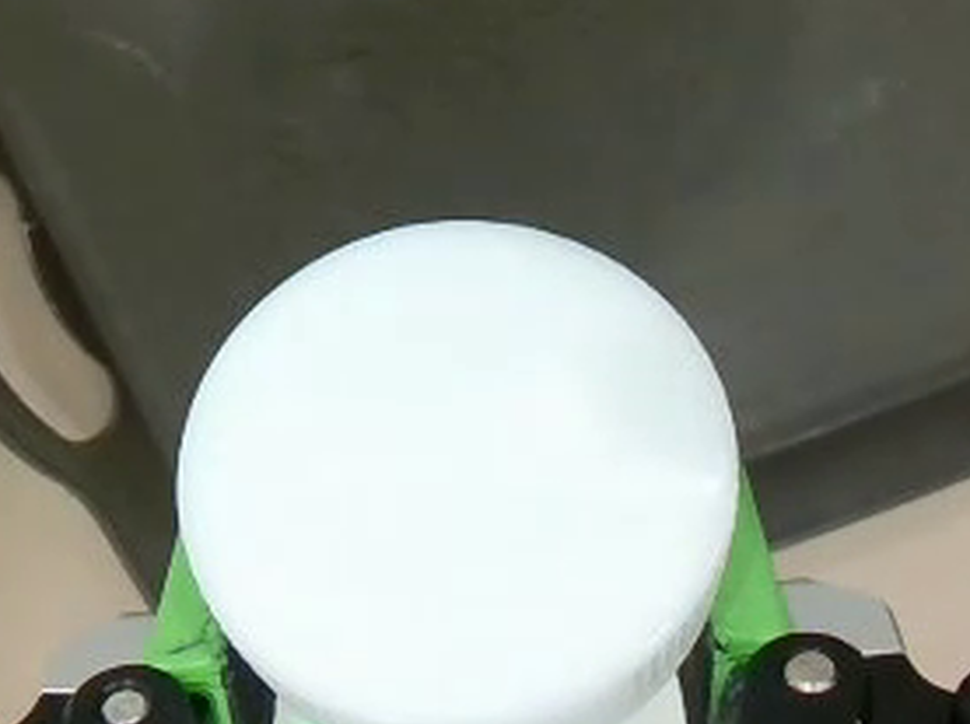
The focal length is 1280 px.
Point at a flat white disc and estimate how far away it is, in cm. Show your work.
Position in the image: (460, 477)
Edge pixels: (179, 458), (735, 527)
Size in the image = √((735 − 179)² + (527 − 458)²) = 560 px
Actual size ≈ 5.0 cm
Depth = focal length × actual size / size in the image = 1280 × 5.0 / 560 = 11.4 cm
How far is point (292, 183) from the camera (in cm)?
34.6
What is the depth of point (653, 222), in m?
0.35
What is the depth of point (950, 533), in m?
0.39
